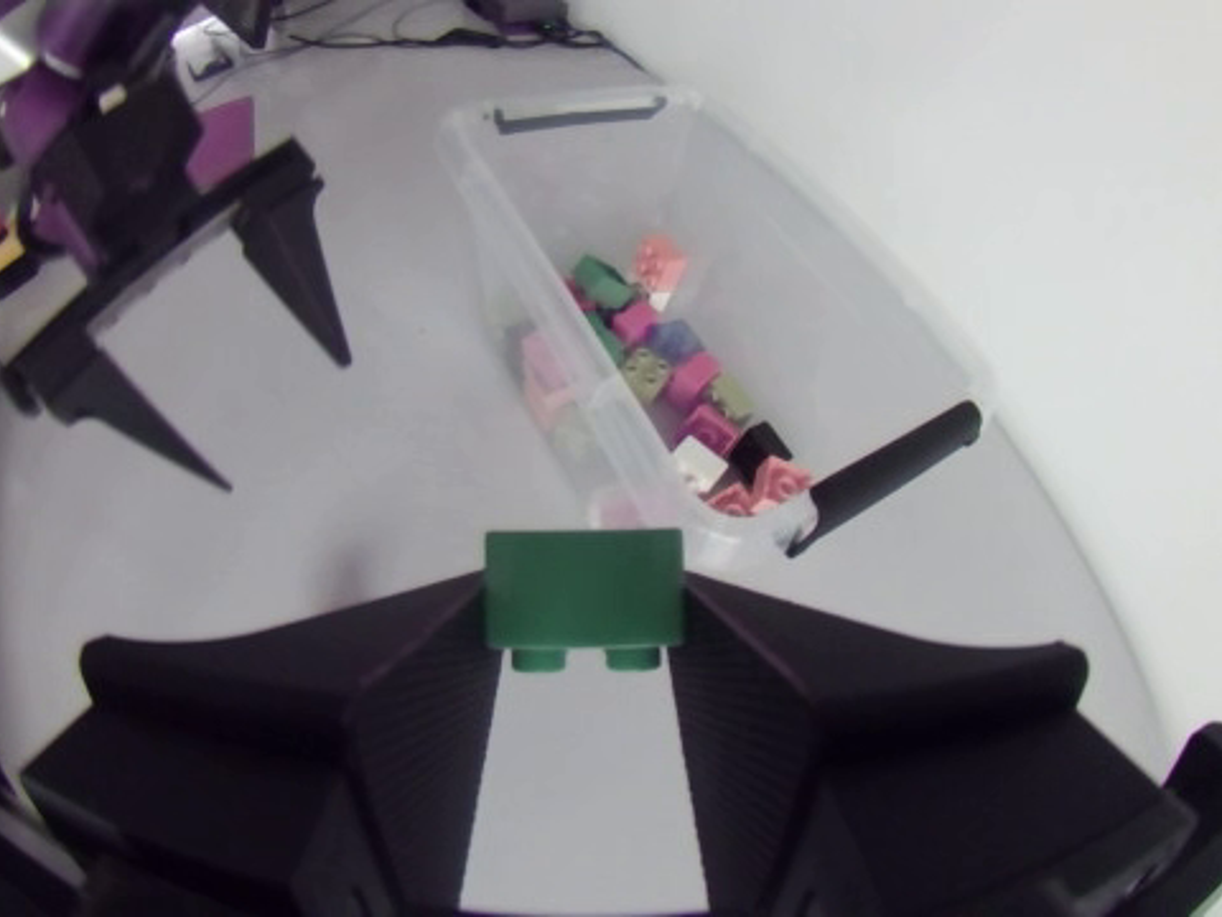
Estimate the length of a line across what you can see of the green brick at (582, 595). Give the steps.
Real span ≈ 2.1 cm
Opposite edges: (582, 531), (582, 648)
Span in pixels = 648 − 531 = 117 px
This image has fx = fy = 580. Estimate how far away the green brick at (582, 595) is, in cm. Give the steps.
Distance from the camera = focal length × real span ÷ span in pixels = 580 × 2.1 ÷ 117 = 10.4 cm
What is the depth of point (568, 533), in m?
0.100
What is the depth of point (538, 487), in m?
0.365
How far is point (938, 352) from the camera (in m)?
0.249
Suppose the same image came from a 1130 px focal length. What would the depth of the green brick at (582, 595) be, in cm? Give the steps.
Distance from the camera = focal length × real span ÷ span in pixels = 1130 × 2.1 ÷ 117 = 20.3 cm
